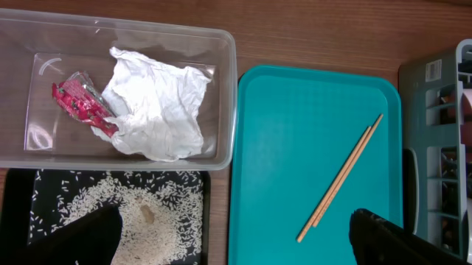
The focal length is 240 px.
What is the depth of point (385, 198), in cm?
43.2
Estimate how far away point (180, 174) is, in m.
0.383
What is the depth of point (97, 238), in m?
0.079
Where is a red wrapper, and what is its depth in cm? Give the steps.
Location: (77, 98)
Edge pixels: (72, 116), (101, 97)
Apparent size = sqrt((101 - 72)^2 + (116 - 97)^2) = 35 px
Physical size ≈ 4.9 cm
Distance = focal length * physical size / apparent size = 240 * 4.9 / 35 = 33.6 cm
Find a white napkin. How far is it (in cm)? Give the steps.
Location: (153, 94)
Edge pixels: (103, 96), (196, 117)
Apparent size = sqrt((196 - 103)^2 + (117 - 96)^2) = 95 px
Physical size ≈ 14.6 cm
Distance = focal length * physical size / apparent size = 240 * 14.6 / 95 = 36.9 cm
